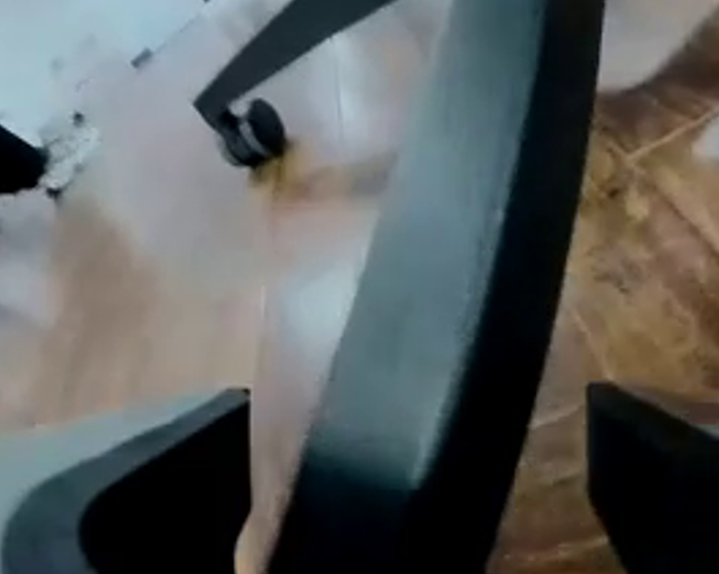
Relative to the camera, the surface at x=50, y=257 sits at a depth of 76.7 cm.
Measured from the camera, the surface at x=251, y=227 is 35.3 cm away.
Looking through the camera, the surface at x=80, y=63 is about 289.2 cm away.
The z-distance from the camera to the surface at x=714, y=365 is 12.0 cm.
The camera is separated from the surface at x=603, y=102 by 21.0 cm.
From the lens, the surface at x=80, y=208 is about 84.3 cm away.
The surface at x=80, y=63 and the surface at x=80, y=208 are 317.8 cm apart.
